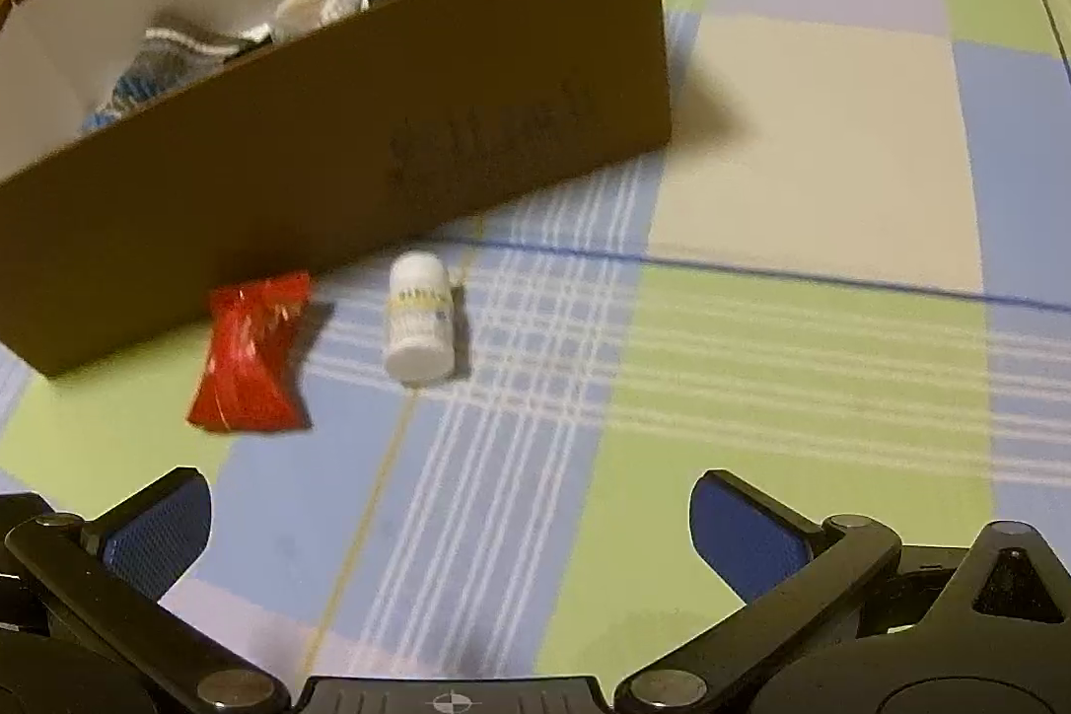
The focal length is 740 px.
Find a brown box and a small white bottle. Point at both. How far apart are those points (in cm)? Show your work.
Brown box: at (493, 81), depth ≈ 27.7 cm
Small white bottle: at (416, 357), depth ≈ 27.8 cm
Gap across the image ≈ 11.0 cm
Depth gap = 27.8 - 27.7 = 0.1 cm
Distance = sqrt(gap across the image^2 + depth gap^2) = sqrt(11.0^2 + 0.1^2) = 11.0 cm
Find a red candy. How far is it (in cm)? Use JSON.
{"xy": [242, 392], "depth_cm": 28.8}
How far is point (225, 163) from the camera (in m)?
0.275
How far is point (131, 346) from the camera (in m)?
0.346
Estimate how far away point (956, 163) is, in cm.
27.8
